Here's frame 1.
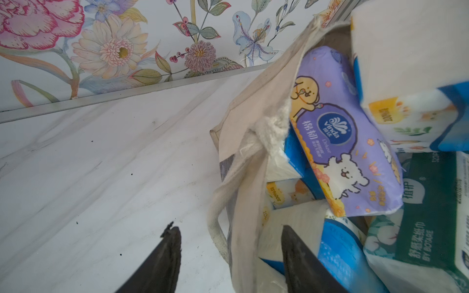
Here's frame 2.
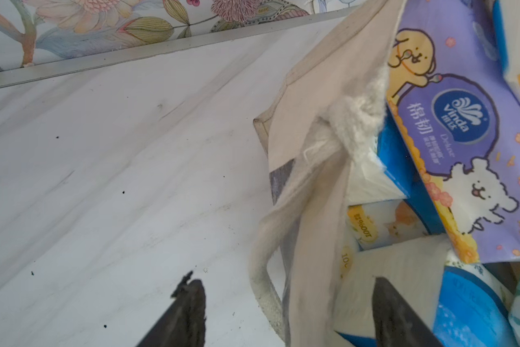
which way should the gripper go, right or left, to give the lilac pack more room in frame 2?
Left.

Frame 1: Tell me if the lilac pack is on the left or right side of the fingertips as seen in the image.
Right.

